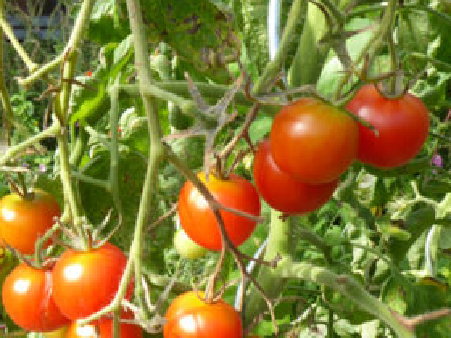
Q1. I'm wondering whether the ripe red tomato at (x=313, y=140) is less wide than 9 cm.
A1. yes

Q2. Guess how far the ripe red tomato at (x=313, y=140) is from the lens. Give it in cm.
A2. 44.0 cm

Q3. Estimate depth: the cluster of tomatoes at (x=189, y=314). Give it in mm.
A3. 482 mm

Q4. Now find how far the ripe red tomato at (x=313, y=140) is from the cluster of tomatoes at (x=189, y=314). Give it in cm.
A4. 13.2 cm

